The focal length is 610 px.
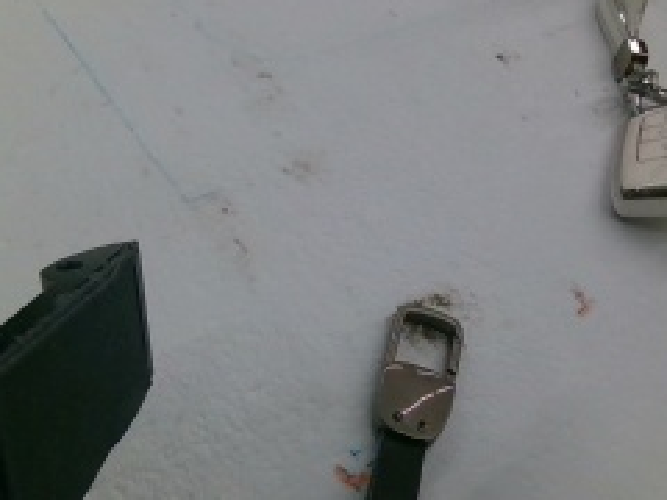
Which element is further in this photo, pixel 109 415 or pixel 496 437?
pixel 496 437

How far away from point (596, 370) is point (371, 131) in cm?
12.0

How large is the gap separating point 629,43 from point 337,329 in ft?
0.686

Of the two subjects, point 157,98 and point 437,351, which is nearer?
point 437,351

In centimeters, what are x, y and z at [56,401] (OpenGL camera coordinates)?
(-3.2, -1.8, -7.2)

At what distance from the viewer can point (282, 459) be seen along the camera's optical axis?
0.156m

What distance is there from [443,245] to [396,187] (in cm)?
3.0

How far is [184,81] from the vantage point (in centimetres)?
24.2

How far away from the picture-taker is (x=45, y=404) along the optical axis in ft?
0.230

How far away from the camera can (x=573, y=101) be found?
0.270m

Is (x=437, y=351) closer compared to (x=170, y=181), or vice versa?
(x=437, y=351)

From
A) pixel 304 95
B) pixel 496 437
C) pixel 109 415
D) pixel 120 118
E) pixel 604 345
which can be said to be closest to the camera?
pixel 109 415

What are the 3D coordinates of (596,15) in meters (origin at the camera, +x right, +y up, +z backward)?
(0.145, 0.130, -0.324)

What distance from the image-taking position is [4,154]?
8.16 inches

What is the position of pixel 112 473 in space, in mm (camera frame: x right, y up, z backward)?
(-54, -54, -149)

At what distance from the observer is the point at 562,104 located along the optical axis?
0.267m

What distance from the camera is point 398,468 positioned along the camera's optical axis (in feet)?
0.490

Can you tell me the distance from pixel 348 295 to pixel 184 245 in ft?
0.178

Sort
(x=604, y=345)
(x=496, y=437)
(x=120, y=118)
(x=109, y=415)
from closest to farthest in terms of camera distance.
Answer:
1. (x=109, y=415)
2. (x=496, y=437)
3. (x=604, y=345)
4. (x=120, y=118)

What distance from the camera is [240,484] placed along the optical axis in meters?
0.151

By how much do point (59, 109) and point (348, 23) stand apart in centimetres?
13.6

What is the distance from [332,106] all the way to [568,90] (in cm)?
11.5

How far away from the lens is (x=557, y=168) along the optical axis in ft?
0.787
